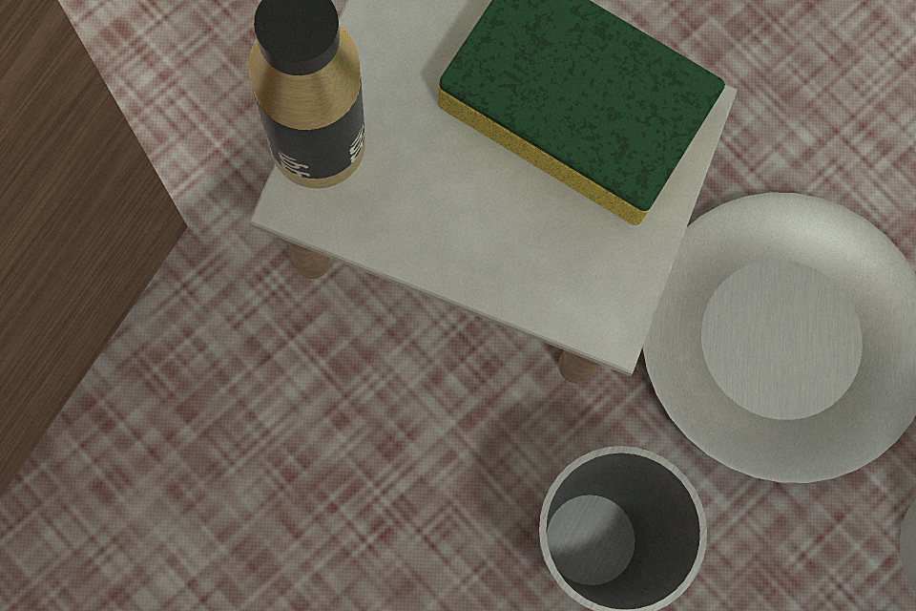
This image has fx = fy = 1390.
A straight line from the sponge at 580,97 to the plate at 786,338 would be 19.3 cm long.
Looking through the camera, the surface at 699,375 is about 70.4 cm away.
Of the plate at 786,338 and the bottle at 307,91, the shallower in depth is the bottle.
Measured from the camera, the sponge at 580,97 is 60.2 cm away.
